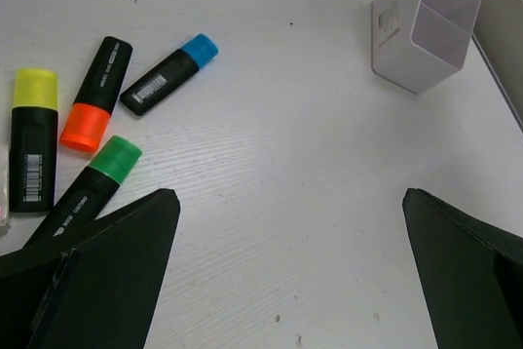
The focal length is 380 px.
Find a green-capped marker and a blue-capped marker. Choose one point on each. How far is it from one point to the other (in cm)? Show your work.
Green-capped marker: at (99, 180), depth: about 27.2 cm
Blue-capped marker: at (186, 60), depth: about 34.5 cm
Gap in the image plane: about 11.1 cm
Depth gap = 34.5 - 27.2 = 7.3 cm
Straight-line distance = sqrt(gap in the image plane^2 + depth gap^2) = sqrt(11.1^2 + 7.3^2) = 13.3 cm
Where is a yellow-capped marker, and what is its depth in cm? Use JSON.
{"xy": [34, 110], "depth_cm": 26.6}
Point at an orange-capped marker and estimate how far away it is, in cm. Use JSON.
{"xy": [97, 96], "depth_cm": 29.3}
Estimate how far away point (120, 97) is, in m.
0.311
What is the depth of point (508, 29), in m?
0.714
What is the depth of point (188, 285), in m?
0.293
